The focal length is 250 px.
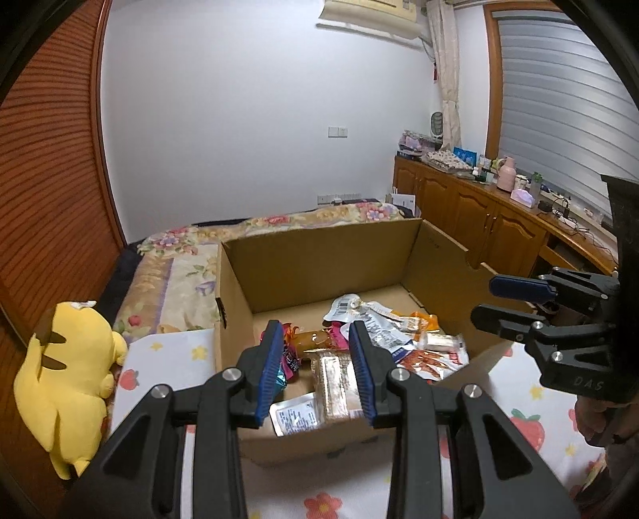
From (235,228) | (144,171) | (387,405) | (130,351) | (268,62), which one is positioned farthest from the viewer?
(144,171)

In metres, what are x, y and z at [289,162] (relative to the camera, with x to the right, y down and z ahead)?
(-0.221, -0.818, 1.842)

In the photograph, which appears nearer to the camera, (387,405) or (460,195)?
(387,405)

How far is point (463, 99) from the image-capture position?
1.451 meters

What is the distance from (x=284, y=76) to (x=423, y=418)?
2.020 m

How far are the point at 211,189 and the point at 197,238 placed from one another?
87.2cm

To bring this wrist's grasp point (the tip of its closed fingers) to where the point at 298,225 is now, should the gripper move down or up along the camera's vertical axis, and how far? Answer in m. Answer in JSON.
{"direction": "up", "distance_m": 0.226}

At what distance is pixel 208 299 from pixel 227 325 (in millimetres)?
618

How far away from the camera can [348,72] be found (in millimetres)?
1518

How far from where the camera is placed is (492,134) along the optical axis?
1.328 m

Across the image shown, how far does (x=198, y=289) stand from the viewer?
2.566ft

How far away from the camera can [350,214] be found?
129.5 centimetres

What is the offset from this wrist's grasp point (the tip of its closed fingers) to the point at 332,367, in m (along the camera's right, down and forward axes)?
(0.015, 0.067, 0.096)

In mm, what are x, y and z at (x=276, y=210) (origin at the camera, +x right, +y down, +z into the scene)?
(-344, -462, 2041)

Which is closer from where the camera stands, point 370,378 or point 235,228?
point 370,378

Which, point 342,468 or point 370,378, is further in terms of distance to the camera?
point 342,468

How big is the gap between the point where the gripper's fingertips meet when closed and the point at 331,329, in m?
0.183

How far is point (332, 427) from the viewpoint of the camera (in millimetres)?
117

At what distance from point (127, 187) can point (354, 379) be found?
7.005 ft

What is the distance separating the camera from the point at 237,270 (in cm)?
30.7

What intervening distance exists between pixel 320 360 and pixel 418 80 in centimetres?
249.1

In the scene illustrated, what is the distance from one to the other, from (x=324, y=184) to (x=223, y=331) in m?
2.010

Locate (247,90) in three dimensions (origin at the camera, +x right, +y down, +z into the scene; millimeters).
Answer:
(-515, -1281, 1411)

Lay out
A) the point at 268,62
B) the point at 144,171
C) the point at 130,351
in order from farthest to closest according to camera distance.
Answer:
the point at 144,171, the point at 268,62, the point at 130,351

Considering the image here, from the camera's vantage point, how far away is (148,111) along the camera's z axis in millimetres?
1227

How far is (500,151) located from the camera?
53.74 inches

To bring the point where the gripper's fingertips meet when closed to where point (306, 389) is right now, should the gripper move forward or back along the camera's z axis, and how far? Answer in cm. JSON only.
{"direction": "forward", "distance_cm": 12.2}
